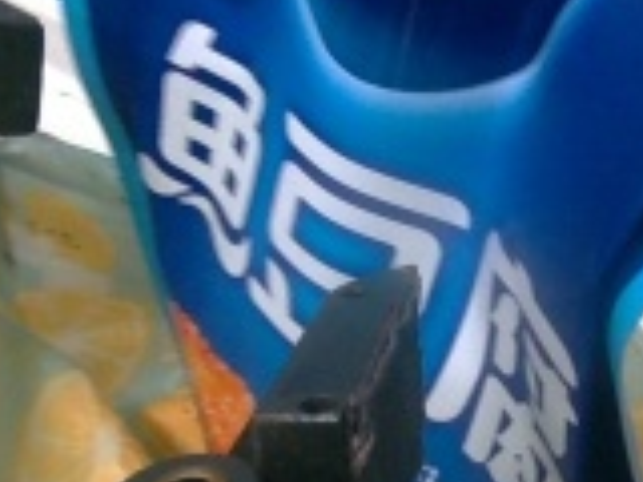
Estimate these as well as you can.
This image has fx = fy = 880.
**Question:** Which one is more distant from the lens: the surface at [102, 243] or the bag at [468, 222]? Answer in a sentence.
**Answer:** Between the surface at [102, 243] and the bag at [468, 222], the greater distance from the camera belongs to the surface at [102, 243].

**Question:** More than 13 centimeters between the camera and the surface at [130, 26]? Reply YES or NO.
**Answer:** YES

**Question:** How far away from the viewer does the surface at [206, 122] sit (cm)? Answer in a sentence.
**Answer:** The distance between the lens and the surface at [206, 122] is 17 centimeters.

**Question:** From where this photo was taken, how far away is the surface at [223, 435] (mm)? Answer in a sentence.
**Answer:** From the lens, the surface at [223, 435] is about 186 millimeters away.

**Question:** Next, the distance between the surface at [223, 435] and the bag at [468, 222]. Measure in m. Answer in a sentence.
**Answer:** distance from the surface at [223, 435] to the bag at [468, 222] is roughly 0.09 meters

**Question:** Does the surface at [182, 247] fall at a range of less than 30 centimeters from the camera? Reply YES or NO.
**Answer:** YES

